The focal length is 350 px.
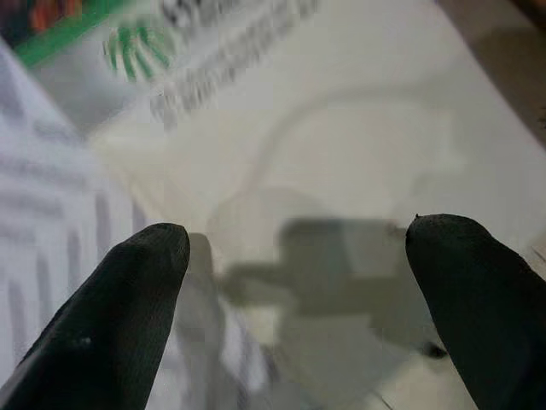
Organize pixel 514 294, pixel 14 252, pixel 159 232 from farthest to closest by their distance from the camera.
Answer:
pixel 14 252 → pixel 159 232 → pixel 514 294

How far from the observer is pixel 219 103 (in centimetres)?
12.1

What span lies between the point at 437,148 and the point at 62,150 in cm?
13.2

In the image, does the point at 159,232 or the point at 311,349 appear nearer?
the point at 159,232

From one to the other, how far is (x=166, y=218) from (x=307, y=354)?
0.067m

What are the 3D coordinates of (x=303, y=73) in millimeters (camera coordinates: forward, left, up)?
(123, -10, 47)

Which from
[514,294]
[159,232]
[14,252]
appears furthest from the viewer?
[14,252]

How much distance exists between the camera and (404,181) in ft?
0.399

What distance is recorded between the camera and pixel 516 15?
13.0 centimetres

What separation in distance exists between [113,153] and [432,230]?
0.104m

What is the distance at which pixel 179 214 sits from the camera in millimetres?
117

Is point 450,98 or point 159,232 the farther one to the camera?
point 450,98

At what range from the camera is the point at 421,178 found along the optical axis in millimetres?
122

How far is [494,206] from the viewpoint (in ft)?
0.409

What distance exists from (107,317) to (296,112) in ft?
0.291

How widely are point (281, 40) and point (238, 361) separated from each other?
11.3 cm

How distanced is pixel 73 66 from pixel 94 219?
0.179 ft

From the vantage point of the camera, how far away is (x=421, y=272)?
0.093 meters

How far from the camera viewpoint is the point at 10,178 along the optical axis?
11.6 centimetres

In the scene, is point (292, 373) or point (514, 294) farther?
point (292, 373)

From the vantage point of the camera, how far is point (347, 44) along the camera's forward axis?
125mm

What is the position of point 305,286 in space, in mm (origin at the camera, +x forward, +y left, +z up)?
(119, -10, -28)

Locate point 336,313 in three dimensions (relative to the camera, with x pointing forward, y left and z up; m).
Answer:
(0.119, -0.021, -0.038)
